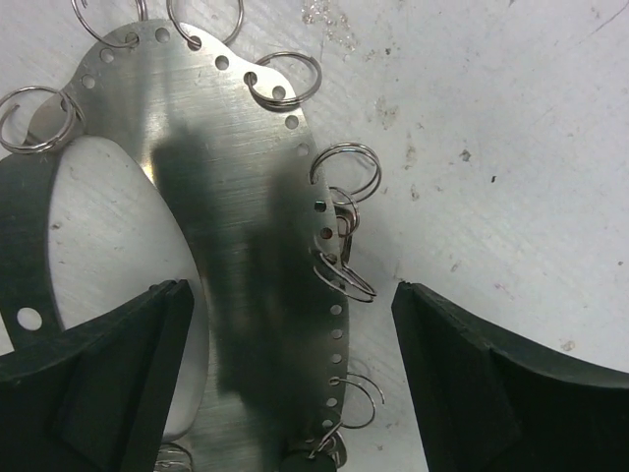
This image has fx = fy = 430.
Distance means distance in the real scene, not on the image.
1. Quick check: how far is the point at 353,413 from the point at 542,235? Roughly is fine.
Estimated: 102 mm.
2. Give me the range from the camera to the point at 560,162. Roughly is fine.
Close to 159 mm.
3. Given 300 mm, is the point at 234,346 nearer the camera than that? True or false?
true
